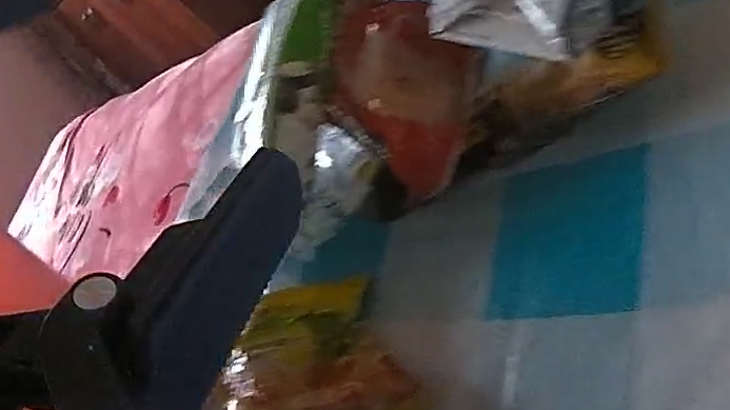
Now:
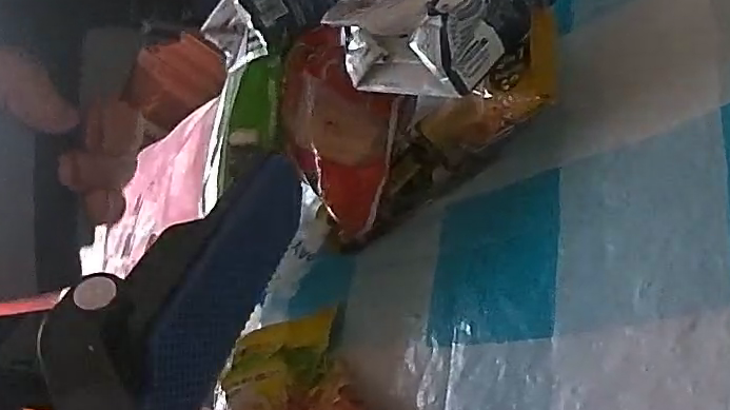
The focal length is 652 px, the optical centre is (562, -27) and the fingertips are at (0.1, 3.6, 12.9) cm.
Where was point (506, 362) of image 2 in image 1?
[581, 334]
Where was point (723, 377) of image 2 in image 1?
out of view
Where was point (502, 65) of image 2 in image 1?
[611, 34]
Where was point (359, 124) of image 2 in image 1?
[432, 82]
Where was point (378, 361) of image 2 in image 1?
[420, 334]
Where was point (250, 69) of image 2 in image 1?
out of view
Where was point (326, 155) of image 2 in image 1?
[392, 112]
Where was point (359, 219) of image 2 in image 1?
[431, 180]
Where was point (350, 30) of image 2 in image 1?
out of view
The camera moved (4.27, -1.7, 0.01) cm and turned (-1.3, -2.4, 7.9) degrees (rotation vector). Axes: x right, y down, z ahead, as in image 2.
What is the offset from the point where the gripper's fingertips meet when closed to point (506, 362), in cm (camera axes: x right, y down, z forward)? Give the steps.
In image 1: (581, 334)
Lens distortion: too large to triangulate
Depth by eye ~ 16.6 cm
Right of the camera ~ -1.7 cm
Down from the camera ~ 11.4 cm
Offset = (right, down, depth) - fingertips = (-1.7, 11.4, 16.6) - (0.1, 3.6, 12.9) = (-1.8, 7.8, 3.7) cm
Between the fingers? no
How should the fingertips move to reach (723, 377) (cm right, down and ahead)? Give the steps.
In image 1: out of view, so can't triangulate
Depth by eye ~ 12.3 cm
Right of the camera ~ 3.6 cm
Down from the camera ~ 9.1 cm
Offset = (right, down, depth) - fingertips = (3.6, 9.1, 12.3) - (0.1, 3.6, 12.9) = (3.5, 5.5, -0.6) cm
Between the fingers? no
